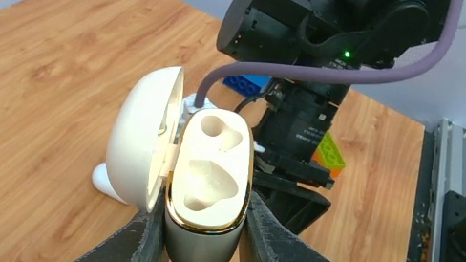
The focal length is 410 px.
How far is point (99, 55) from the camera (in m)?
0.645
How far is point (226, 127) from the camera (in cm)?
13.1
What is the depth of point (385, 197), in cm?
59.9
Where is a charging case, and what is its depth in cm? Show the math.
Location: (192, 171)
Endpoints: (129, 93), (240, 230)
Size in the image = sqrt((240 - 129)^2 + (230 - 93)^2) = 176 px
Actual size ≈ 4.7 cm
Depth = focal length * actual size / size in the image = 410 * 4.7 / 176 = 10.9 cm
